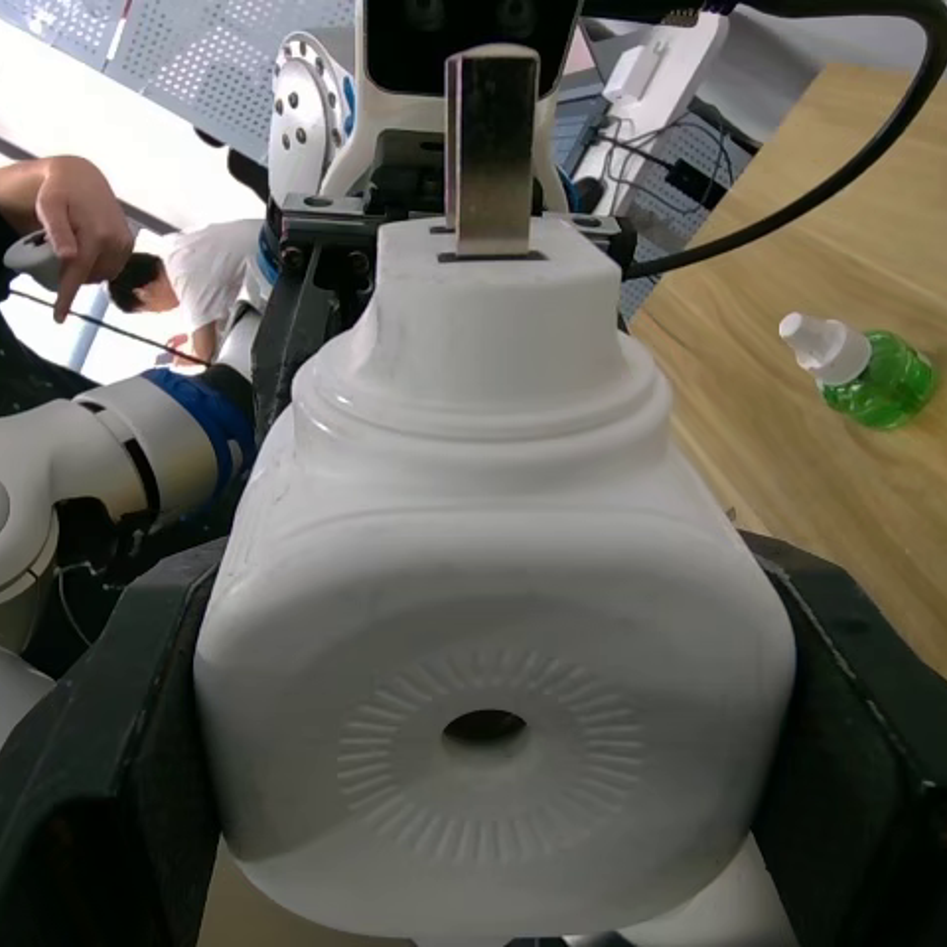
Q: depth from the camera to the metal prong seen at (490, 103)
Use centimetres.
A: Somewhere near 6.9 centimetres.
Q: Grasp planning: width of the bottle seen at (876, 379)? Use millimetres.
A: Best guess: 44 millimetres.
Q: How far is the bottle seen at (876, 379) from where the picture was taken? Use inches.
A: Its depth is about 15.4 inches.
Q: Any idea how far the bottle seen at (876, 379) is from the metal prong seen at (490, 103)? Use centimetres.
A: I'd say 40.1 centimetres.
